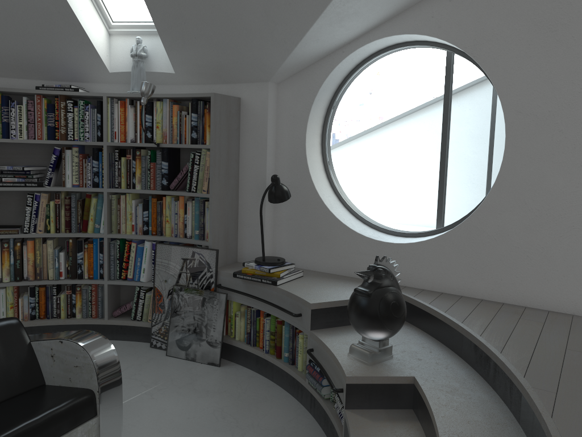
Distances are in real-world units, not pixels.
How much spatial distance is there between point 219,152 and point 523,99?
2.17 meters

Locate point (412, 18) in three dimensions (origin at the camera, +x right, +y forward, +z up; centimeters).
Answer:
(83, 346, 127)

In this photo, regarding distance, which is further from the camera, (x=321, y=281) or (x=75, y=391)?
(x=321, y=281)

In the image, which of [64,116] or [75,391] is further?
[64,116]

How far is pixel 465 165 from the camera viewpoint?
3876 cm

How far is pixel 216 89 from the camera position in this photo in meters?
4.21

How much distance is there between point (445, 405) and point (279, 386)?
4.99 feet

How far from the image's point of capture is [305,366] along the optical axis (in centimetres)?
331

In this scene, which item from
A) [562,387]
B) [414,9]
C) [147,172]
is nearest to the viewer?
[562,387]

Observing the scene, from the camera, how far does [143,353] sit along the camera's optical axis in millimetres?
4013

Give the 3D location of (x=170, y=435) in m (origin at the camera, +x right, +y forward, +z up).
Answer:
(-0.69, 2.87, -1.32)

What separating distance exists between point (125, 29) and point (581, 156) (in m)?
3.51

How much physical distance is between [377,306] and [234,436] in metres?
1.14

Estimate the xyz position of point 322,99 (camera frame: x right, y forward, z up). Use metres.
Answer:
(0.25, 3.99, 0.82)

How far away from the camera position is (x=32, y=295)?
4.16 meters

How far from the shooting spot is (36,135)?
13.2ft

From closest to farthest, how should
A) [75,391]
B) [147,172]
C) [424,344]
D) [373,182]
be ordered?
1. [75,391]
2. [424,344]
3. [147,172]
4. [373,182]

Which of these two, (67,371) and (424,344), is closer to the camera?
(67,371)

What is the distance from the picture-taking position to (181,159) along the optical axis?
14.2ft

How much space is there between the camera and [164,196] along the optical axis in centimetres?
430

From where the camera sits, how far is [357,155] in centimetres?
2420

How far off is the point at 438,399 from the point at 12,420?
188 centimetres

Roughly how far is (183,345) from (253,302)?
0.71m
